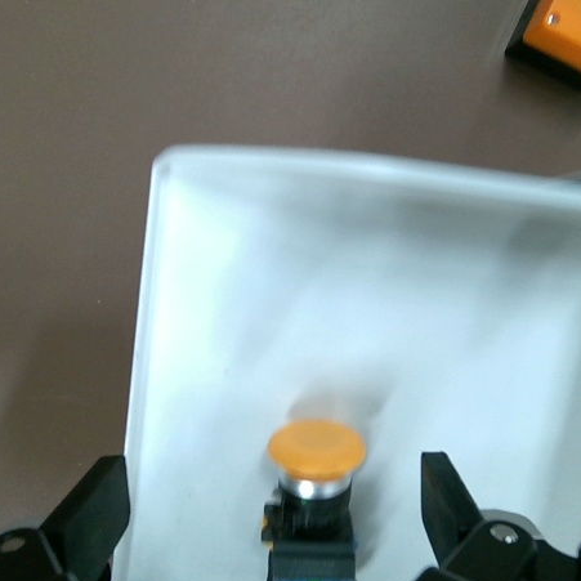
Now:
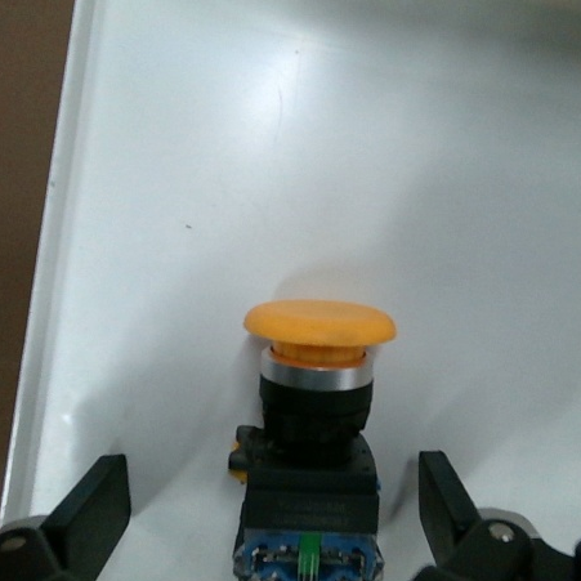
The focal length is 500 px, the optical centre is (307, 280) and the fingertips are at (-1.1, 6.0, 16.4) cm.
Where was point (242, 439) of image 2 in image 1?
[268, 515]
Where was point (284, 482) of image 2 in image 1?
[296, 550]
